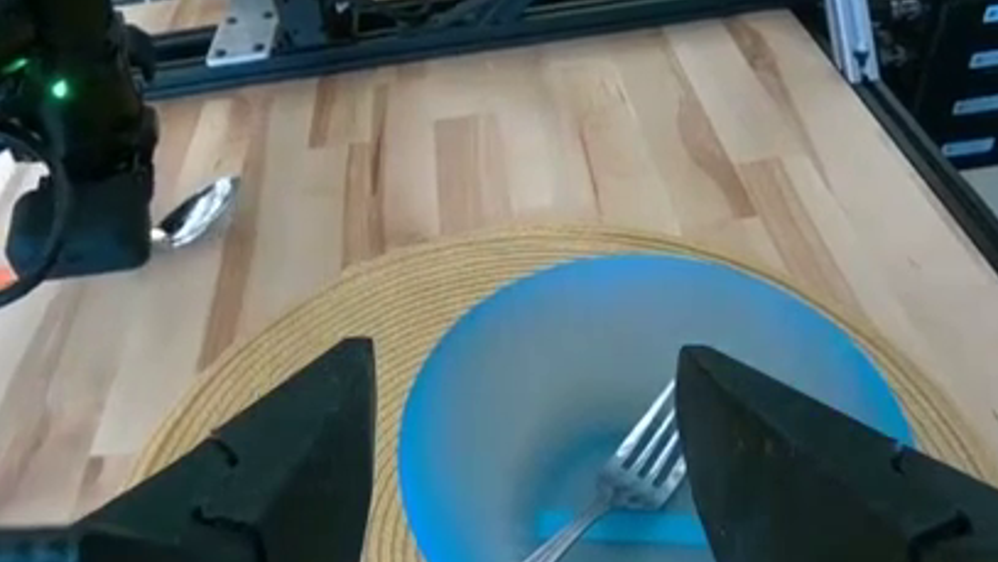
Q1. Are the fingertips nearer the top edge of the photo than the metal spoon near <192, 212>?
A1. No

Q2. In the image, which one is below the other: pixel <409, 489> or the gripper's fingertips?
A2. Pixel <409, 489>

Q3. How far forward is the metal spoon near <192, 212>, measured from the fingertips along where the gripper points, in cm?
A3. 38.1 centimeters

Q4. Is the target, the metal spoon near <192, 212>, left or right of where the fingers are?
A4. Left

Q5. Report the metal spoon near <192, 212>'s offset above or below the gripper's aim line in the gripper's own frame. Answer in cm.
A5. 10.1 centimeters down

